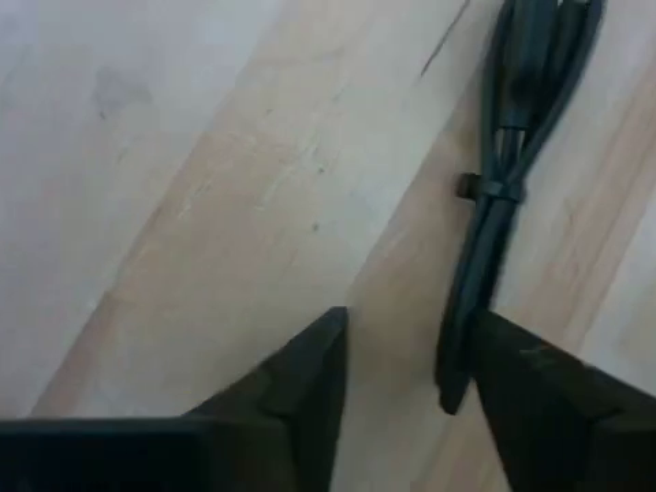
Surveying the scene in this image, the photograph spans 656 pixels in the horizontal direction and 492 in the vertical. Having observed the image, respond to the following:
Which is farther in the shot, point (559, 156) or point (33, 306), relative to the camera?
point (559, 156)

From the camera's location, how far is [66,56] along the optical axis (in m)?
0.09

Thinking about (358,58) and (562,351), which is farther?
(358,58)

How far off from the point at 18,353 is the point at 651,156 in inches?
6.67

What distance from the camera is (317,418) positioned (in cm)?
7.0

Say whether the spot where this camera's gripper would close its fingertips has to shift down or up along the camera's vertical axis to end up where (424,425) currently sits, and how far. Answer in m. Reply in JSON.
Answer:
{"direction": "down", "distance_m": 0.030}

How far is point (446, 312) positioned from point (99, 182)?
0.278 ft

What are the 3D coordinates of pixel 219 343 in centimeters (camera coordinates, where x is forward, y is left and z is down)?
(10.1, 2.4, 2.2)

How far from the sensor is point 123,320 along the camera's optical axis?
0.314 feet

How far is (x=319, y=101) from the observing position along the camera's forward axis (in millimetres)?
104

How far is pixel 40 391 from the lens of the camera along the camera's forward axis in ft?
0.31

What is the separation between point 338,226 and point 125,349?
2.11 inches

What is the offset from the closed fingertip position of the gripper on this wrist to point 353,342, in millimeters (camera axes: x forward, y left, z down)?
(5, 14, 4)

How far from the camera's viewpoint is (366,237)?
0.11 m

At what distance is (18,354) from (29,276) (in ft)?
0.05

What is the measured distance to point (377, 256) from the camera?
11.3cm

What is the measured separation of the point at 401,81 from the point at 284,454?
0.09 meters

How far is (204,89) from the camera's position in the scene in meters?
0.10

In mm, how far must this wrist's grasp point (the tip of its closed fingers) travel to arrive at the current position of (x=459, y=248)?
27

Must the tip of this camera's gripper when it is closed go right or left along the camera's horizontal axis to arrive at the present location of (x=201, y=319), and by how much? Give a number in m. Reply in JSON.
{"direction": "left", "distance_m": 0.048}

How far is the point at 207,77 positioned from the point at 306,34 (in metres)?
0.02

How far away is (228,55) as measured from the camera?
96mm

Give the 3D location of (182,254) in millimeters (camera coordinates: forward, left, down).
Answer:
(98, 31, 2)

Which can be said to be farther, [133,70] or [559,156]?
[559,156]

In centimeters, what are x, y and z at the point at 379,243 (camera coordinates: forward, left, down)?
(11.2, -1.3, -0.1)
